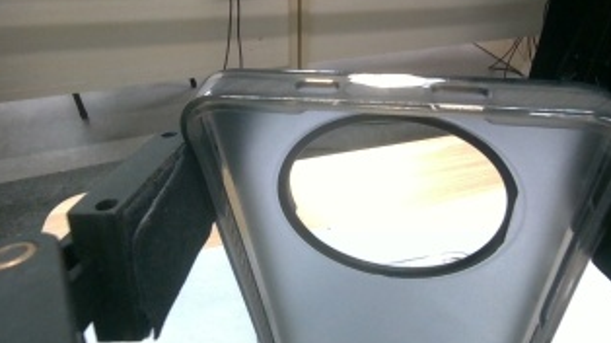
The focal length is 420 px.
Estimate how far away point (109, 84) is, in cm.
126.3
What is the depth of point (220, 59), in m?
1.352
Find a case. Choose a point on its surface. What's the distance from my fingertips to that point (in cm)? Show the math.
Where the fingertips would meet: pixel (382, 143), depth ≈ 11.4 cm
Case: pixel (481, 297), depth ≈ 9.0 cm
Ahead = object depth − fingertip depth = 9.0 − 11.4 = -2.4 cm
Right of the fingertips ≈ 1.9 cm
Down from the fingertips ≈ 3.2 cm
Distance = √(ahead² + right² + down²) = √((-2.4)² + 1.9² + 3.2²) = 4.4 cm
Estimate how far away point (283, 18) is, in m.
1.371
